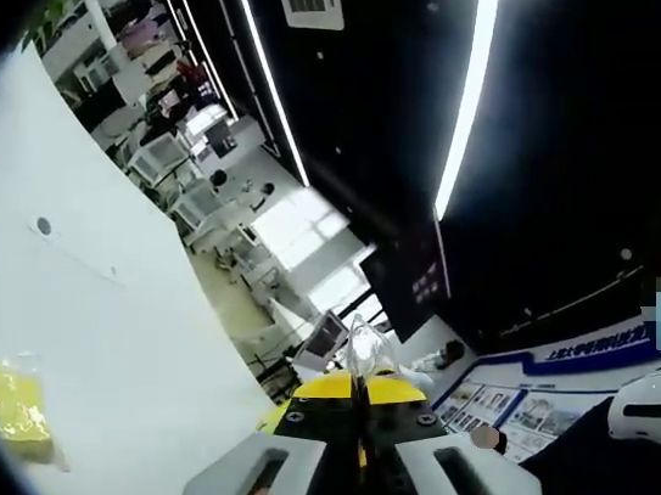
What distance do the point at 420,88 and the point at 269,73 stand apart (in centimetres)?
268.5

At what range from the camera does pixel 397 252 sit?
85.3cm

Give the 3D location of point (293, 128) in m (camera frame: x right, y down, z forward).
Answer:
(-0.743, -2.284, 4.573)

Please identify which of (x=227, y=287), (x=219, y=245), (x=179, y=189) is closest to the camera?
(x=179, y=189)

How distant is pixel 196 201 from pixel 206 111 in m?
4.202

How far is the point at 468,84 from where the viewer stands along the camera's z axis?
47.20 inches

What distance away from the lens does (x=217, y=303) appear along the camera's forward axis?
10.183 ft

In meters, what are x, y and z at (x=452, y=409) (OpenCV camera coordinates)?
(1.664, 2.306, 2.827)

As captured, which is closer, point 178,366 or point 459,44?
point 178,366

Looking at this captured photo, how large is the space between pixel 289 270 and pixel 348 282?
1229 millimetres

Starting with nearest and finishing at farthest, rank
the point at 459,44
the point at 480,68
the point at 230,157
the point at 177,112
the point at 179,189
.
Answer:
1. the point at 480,68
2. the point at 459,44
3. the point at 177,112
4. the point at 179,189
5. the point at 230,157

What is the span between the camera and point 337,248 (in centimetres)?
540.7

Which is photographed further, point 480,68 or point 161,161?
point 161,161

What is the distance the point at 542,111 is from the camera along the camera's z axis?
3.910 feet

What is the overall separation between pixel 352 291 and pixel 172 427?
4808 millimetres

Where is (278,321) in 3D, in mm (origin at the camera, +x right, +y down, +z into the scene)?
(-460, 634, 2135)

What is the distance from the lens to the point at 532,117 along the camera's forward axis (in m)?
1.299

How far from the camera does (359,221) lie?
17.424ft

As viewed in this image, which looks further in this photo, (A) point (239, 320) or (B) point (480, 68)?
(A) point (239, 320)

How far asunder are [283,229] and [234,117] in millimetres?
3324

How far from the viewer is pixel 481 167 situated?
2.060m

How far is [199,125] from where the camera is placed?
17.233ft

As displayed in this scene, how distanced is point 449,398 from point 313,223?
4404 mm
